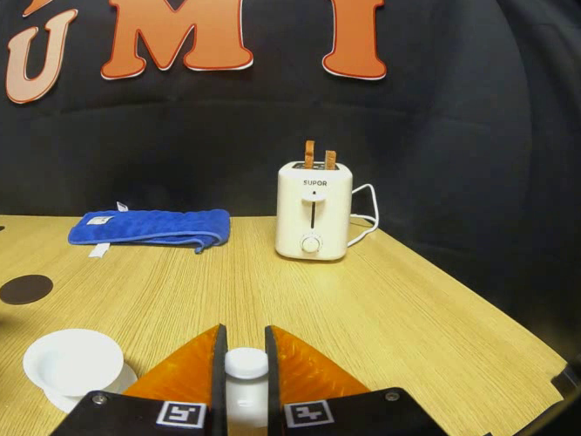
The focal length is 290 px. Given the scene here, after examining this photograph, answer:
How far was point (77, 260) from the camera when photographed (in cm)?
40.1

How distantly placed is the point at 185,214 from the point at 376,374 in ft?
1.873

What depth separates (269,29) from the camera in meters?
0.520

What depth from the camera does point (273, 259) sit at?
19.76 inches

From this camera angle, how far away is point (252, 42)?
53.1 cm

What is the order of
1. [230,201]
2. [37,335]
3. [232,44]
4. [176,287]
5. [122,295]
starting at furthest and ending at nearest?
[230,201], [232,44], [176,287], [122,295], [37,335]

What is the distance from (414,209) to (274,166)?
0.404 meters

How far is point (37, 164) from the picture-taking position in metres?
0.529

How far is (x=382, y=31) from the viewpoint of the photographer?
0.537m

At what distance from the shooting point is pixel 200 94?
1.859 feet

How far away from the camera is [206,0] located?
1.495ft

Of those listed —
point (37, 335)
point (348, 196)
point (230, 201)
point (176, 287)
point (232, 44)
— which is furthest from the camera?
point (230, 201)

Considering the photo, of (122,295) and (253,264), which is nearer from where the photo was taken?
(122,295)

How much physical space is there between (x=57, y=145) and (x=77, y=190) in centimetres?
15.9

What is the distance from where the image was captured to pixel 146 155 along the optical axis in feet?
1.967

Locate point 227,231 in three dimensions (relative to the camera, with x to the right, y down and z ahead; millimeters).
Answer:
(-137, 34, 603)

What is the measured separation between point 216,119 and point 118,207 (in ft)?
1.226

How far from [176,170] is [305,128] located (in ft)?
1.104

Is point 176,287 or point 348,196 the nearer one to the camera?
point 176,287

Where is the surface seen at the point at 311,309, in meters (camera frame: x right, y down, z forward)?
(0.031, 0.135, 0.346)

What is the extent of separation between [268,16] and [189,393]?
2.469 feet

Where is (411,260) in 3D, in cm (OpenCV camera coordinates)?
(23.6, 9.2, 49.7)
